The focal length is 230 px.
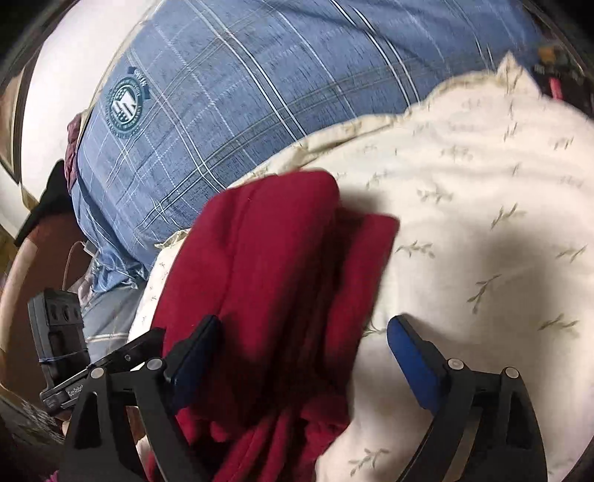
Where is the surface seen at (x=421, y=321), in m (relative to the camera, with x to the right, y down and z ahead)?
(0.059, 0.033, 0.097)

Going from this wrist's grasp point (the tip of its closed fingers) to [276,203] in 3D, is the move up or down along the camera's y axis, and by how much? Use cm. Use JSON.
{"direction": "up", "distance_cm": 6.5}

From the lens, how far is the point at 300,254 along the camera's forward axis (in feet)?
0.368

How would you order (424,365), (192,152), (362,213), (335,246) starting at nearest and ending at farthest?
(424,365)
(335,246)
(362,213)
(192,152)

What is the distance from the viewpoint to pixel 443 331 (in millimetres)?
87

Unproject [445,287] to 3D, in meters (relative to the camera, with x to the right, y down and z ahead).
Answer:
(0.073, 0.017, 0.097)

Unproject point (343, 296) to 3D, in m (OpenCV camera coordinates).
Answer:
(0.023, 0.023, 0.121)

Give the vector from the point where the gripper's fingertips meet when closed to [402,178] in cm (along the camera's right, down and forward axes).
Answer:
(7.7, -9.3, 2.5)

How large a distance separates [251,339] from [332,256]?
66mm

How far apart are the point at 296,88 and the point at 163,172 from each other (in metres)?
0.272

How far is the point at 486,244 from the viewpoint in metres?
0.092

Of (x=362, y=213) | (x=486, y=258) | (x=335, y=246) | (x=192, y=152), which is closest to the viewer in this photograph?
(x=486, y=258)

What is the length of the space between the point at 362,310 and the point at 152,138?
16.62 inches

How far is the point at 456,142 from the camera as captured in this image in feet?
0.453

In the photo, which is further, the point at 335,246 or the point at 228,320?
the point at 335,246

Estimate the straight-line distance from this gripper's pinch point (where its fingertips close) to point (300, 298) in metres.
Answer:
0.021

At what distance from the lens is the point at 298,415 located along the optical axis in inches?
3.60

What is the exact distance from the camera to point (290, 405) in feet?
0.305

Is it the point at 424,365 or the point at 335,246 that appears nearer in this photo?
the point at 424,365

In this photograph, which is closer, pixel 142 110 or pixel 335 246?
pixel 335 246

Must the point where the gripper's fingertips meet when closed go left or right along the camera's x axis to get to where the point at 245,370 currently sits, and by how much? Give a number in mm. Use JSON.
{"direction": "left", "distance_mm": 27}

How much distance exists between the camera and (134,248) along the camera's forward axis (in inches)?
18.75

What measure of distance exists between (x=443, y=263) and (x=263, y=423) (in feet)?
0.406

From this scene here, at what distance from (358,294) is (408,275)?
0.030 m

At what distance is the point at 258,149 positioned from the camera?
28.9 cm

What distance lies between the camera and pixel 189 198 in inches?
14.14

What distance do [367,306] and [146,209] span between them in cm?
46.9
